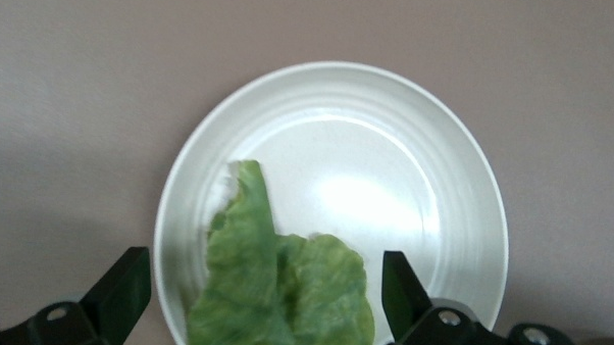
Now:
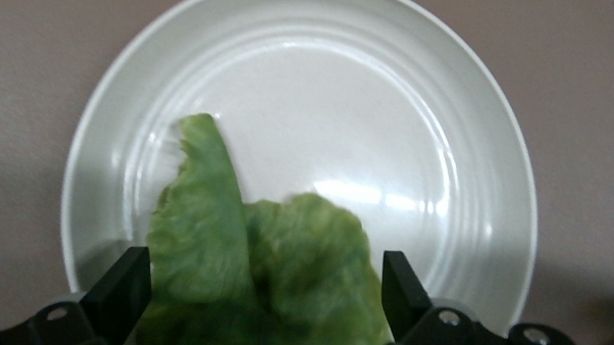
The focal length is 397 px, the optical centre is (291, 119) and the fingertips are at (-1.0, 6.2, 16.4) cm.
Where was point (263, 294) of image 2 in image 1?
[284, 307]
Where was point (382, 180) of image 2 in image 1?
[391, 217]
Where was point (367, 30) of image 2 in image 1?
[385, 105]
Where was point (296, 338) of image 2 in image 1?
out of view
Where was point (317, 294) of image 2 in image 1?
[323, 313]
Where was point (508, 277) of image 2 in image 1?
[488, 290]
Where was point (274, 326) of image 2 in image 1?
[290, 333]
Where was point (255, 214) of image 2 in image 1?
[286, 244]
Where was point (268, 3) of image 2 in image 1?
[309, 84]
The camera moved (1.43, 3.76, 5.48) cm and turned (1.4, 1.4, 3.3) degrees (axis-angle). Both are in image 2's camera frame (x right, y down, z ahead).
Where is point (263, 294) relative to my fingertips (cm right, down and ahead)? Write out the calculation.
Match in image 1: (284, 307)
Lens distortion: small
Corrected for the turn = (284, 307) rotated by (-1.4, -1.4, -3.3) degrees = (285, 319)
Shift in y = 319 - 294 = 25 px
Pixels from centre = 319 - 119 = 200 px
Depth = (focal length * move down - pixels from centre * move ahead) / shift = (397 * 3.76 - 200 * 5.48) / 25 = (1492.72 - 1096) / 25 = 396.72 / 25 = 15.9 cm
Right of the camera = (x - centre x) * depth / focal length = (263 - 291) * 15.9 / 397 = -1.1 cm
Down from the camera = (y - centre y) * depth / focal length = (294 - 119) * 15.9 / 397 = 7.0 cm
From the fingertips = (right, down, depth) - fingertips = (-1.1, 7.0, 15.9) - (-1.0, 6.2, 16.4) = (-0.1, 0.8, -0.5) cm
Is that point where the fingertips would close? yes
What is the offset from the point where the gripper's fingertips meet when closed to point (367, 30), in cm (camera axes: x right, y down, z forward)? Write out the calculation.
Match in image 1: (385, 105)
Lens distortion: small
Corrected for the turn = (385, 105) rotated by (-1.4, -1.4, -3.3) degrees = (374, 110)
Shift in y = 110 - 30 = 80 px
Pixels from centre = 110 - 119 = -9 px
Depth = (focal length * move down - pixels from centre * move ahead) / shift = (397 * 3.76 - (-9) * 5.48) / 80 = (1492.72 - (-49.32)) / 80 = 1542.04 / 80 = 19.3 cm
Right of the camera = (x - centre x) * depth / focal length = (367 - 291) * 19.3 / 397 = 3.7 cm
Down from the camera = (y - centre y) * depth / focal length = (30 - 119) * 19.3 / 397 = -4.3 cm
From the fingertips = (right, down, depth) - fingertips = (3.7, -4.3, 19.3) - (-1.0, 6.2, 16.4) = (4.7, -10.5, 2.9) cm
Is that point where the fingertips would close? no
